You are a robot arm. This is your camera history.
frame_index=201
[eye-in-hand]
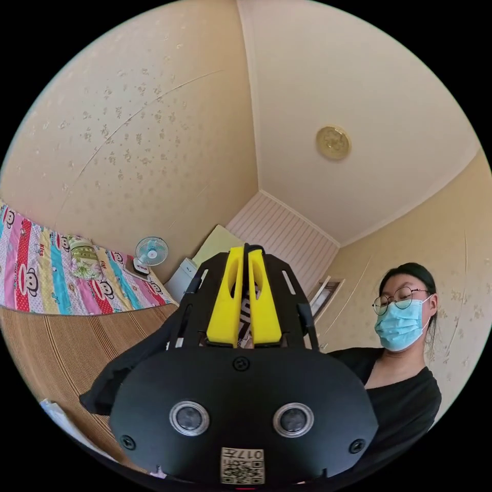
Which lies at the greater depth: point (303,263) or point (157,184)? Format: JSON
{"estimate": "point (303,263)"}
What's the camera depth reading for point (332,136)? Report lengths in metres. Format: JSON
{"estimate_m": 1.12}
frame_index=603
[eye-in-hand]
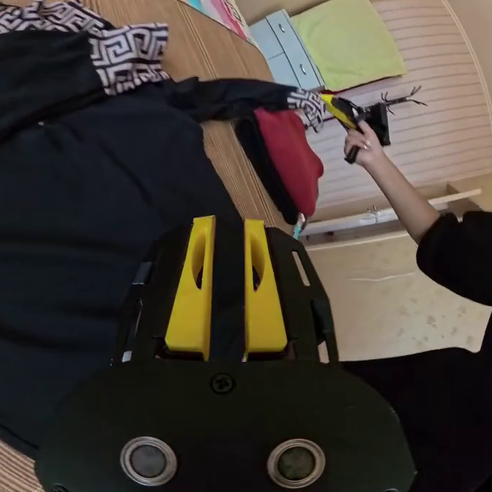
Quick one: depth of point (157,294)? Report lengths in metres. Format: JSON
{"estimate_m": 0.08}
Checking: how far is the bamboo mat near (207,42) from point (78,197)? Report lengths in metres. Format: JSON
{"estimate_m": 0.54}
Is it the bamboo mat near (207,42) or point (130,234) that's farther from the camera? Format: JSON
{"estimate": "bamboo mat near (207,42)"}
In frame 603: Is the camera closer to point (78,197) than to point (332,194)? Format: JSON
{"estimate": true}
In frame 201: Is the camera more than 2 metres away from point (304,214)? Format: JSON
{"estimate": true}
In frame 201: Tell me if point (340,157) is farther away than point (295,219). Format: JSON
{"estimate": false}
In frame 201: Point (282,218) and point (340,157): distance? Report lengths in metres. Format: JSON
{"estimate_m": 1.84}
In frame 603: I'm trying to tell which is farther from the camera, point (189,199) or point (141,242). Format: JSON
{"estimate": "point (189,199)"}
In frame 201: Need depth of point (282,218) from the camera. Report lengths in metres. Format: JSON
{"estimate_m": 3.04}
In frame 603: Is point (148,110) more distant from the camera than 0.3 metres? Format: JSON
{"estimate": false}
